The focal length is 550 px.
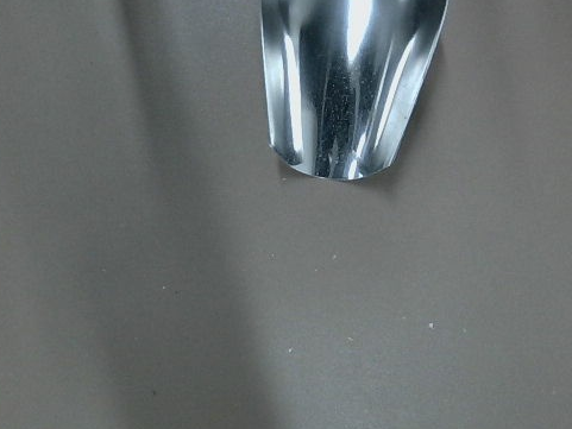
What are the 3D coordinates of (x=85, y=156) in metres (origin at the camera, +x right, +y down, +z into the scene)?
(-0.117, -0.034, 0.325)

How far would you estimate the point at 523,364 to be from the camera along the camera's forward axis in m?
0.32

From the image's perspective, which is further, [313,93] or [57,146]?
[57,146]

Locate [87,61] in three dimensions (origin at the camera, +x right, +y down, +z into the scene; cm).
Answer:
(-11.6, -9.0, 32.2)

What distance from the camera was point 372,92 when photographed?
29.6 centimetres

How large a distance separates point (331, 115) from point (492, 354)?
0.550 feet

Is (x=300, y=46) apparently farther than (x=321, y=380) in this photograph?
No

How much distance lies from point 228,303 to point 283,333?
3.6 centimetres

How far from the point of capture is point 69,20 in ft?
1.06

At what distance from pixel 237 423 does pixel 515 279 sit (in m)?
0.18

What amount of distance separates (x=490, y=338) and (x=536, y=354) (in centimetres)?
2.9

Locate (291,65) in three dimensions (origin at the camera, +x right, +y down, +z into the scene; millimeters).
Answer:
(3, -80, 295)

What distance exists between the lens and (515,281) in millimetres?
317

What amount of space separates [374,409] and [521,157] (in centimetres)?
17.0

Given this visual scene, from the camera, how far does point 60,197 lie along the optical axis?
32.7cm

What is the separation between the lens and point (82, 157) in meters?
0.33

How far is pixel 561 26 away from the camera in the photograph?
1.012ft

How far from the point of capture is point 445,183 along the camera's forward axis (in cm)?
31.6

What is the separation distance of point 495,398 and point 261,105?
21.9 centimetres

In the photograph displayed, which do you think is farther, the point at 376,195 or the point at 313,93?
the point at 376,195

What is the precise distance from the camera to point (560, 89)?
31.0cm
